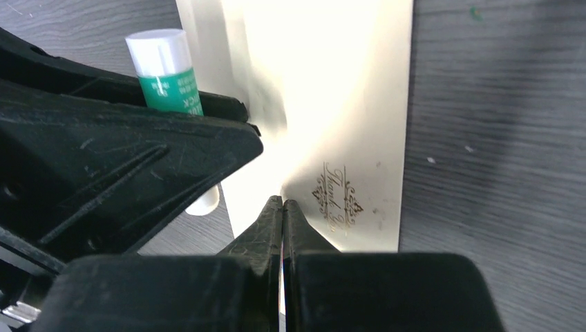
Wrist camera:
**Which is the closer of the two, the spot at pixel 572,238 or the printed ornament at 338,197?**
the spot at pixel 572,238

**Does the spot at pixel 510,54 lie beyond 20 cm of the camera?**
no

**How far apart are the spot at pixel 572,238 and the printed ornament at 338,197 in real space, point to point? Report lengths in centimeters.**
7.4 cm

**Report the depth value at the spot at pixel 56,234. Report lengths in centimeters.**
9.4 cm

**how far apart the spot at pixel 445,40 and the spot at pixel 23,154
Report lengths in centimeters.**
12.3 cm

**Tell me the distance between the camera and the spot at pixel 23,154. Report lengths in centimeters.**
8.5 cm

